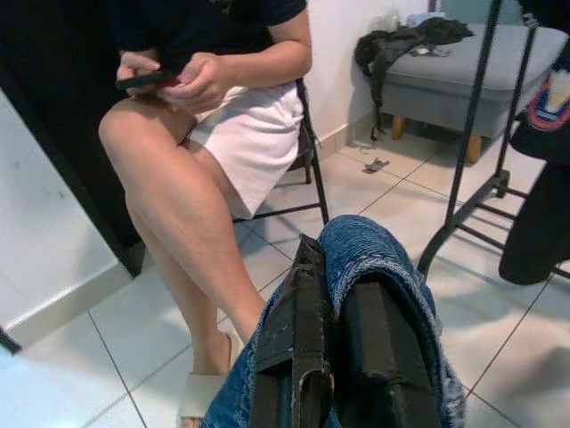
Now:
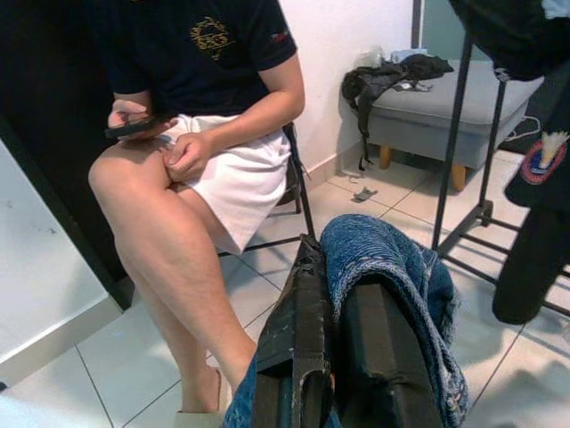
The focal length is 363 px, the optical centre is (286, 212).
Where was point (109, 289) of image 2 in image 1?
[120, 255]
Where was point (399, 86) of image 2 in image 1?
[415, 51]
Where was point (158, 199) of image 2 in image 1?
[171, 155]
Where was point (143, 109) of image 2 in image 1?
[152, 65]
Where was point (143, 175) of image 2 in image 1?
[155, 130]
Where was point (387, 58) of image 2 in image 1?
[404, 22]
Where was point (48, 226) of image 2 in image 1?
[57, 190]
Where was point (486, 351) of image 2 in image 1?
[498, 319]
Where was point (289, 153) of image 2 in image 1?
[301, 116]
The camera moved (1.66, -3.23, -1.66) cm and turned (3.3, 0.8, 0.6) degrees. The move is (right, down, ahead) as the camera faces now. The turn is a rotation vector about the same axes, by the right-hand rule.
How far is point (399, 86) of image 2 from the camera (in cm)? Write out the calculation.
In image 1: (415, 51)
Lens distortion: small
Corrected for the turn = (415, 51) rotated by (-3.3, -0.8, -0.6) degrees = (405, 75)
Shift in y = 75 - 86 = -11 px
Pixels from centre = 75 - 212 = -137 px
Depth = (focal length · move down - pixels from centre · move ahead) / shift = (363 · (-3.23) - (-137) · (-1.66)) / (-11) = (-1172.49 - 227.42) / (-11) = -1399.91 / (-11) = 127.3 cm
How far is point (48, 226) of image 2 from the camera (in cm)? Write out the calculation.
In image 1: (57, 190)
Lens distortion: small
Corrected for the turn = (57, 190) rotated by (-3.3, -0.8, -0.6) degrees = (50, 213)
Shift in y = 213 - 226 = -13 px
Pixels from centre = 213 - 212 = 1 px
Depth = (focal length · move down - pixels from centre · move ahead) / shift = (363 · (-3.23) - 1 · (-1.66)) / (-13) = (-1172.49 - (-1.66)) / (-13) = -1170.83 / (-13) = 90.1 cm
